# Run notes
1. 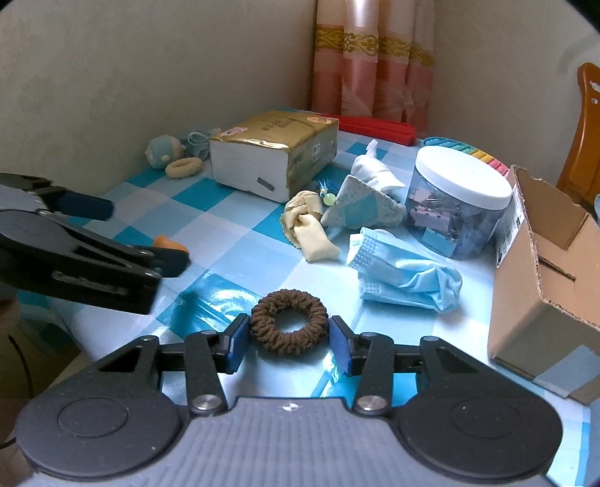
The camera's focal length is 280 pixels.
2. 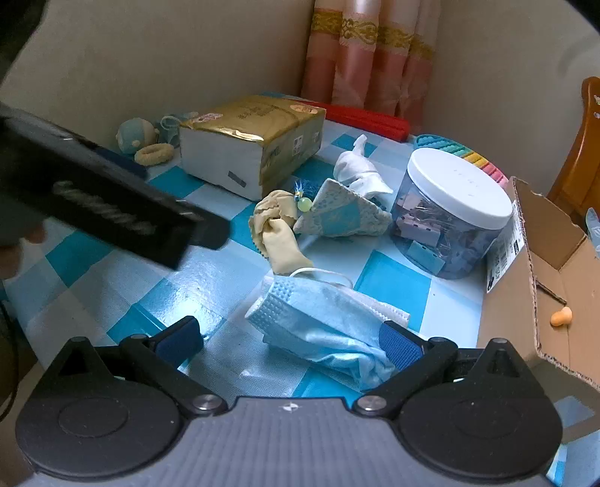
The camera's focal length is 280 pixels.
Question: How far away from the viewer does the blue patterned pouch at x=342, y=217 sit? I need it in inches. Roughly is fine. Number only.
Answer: 8

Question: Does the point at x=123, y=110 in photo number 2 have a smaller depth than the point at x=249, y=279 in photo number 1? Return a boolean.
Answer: False

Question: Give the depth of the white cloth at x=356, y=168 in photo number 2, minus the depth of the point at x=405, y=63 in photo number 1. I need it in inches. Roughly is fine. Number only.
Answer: -11

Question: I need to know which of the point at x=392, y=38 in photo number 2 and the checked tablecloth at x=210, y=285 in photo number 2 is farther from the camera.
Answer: point at x=392, y=38 in photo number 2

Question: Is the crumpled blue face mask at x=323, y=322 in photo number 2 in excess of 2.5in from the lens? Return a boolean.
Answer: True

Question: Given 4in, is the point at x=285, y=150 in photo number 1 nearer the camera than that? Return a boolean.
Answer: False

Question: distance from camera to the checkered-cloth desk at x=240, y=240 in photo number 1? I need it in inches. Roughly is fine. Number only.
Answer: 9

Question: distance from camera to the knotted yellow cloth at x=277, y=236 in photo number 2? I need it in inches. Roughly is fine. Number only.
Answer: 8

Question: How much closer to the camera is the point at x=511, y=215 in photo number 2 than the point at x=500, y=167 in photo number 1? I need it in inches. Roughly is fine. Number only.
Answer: 9

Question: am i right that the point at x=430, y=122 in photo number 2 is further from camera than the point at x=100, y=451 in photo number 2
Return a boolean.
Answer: True

